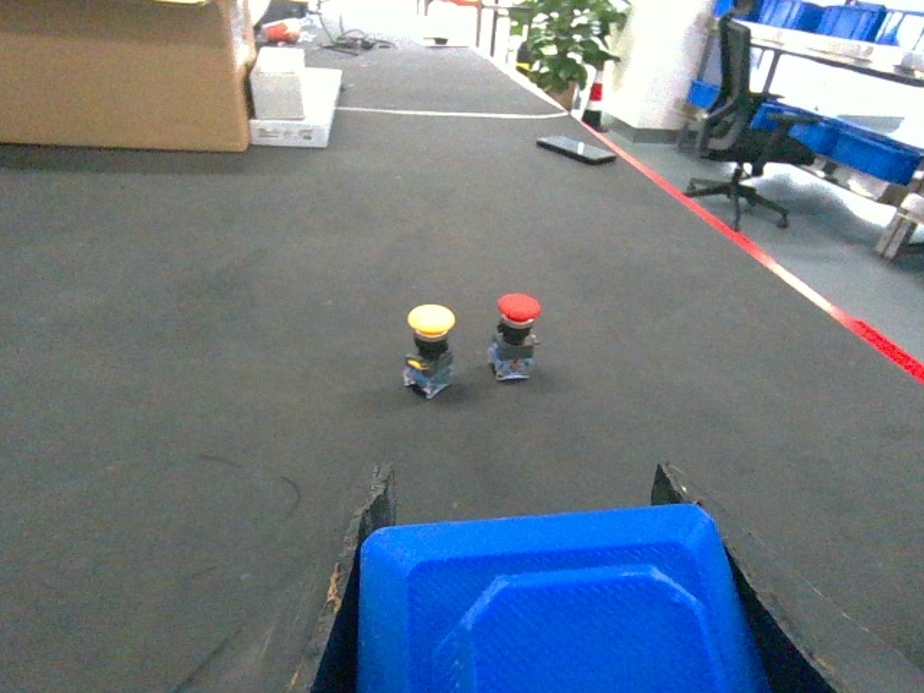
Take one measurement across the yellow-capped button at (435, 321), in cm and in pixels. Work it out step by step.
Real size ≈ 3.9 cm
Opposite edges: (407, 321), (454, 321)
Apparent size = 454 - 407 = 47 px
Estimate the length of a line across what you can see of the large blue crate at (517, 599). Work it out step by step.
Real size ≈ 4.5 cm
Opposite edges: (360, 599), (737, 599)
Apparent size = 737 - 360 = 377 px
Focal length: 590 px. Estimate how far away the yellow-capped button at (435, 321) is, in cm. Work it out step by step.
Depth = focal length * real size / apparent size = 590 * 3.9 / 47 = 49.0 cm
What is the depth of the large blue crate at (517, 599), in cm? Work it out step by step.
Depth = focal length * real size / apparent size = 590 * 4.5 / 377 = 7.0 cm
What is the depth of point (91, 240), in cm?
73.5
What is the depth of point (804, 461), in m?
0.51
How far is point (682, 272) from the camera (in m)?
0.81
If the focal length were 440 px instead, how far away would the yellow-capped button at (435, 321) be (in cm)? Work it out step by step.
Depth = focal length * real size / apparent size = 440 * 3.9 / 47 = 36.5 cm
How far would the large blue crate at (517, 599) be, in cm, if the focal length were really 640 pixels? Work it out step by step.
Depth = focal length * real size / apparent size = 640 * 4.5 / 377 = 7.6 cm
